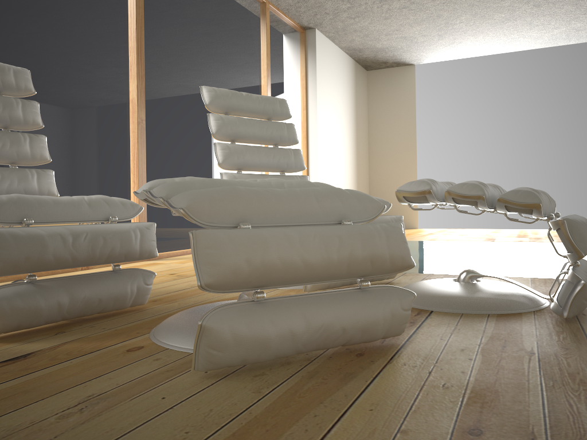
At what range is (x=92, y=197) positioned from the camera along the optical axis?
1.67 meters

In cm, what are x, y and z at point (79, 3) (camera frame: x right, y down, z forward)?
(-126, -118, 299)

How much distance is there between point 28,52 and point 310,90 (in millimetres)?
3725

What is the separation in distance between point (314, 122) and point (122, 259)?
4.56 metres

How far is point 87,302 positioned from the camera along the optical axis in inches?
60.4

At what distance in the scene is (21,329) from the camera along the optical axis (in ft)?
4.59

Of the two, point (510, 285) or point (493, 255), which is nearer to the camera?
point (510, 285)

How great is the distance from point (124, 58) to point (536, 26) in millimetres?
4965

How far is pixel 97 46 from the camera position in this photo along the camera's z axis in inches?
122

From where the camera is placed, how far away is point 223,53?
441 cm

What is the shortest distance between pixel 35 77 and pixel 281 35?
3.24 m

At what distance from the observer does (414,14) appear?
5.58m

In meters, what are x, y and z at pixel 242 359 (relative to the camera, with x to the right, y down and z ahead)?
(-0.10, 0.31, 1.03)

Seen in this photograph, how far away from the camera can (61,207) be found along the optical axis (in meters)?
1.55

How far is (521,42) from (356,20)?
244 centimetres

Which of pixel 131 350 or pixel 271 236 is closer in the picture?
pixel 271 236

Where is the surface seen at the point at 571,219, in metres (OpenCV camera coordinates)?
(0.80, 0.04, 1.46)

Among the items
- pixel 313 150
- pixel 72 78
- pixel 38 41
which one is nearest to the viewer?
pixel 38 41

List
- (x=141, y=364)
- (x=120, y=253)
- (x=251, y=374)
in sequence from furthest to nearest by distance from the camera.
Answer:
(x=120, y=253), (x=141, y=364), (x=251, y=374)

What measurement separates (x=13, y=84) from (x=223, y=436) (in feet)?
6.28

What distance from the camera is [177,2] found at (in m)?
3.84

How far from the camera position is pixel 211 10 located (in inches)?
167

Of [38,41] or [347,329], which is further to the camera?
[38,41]
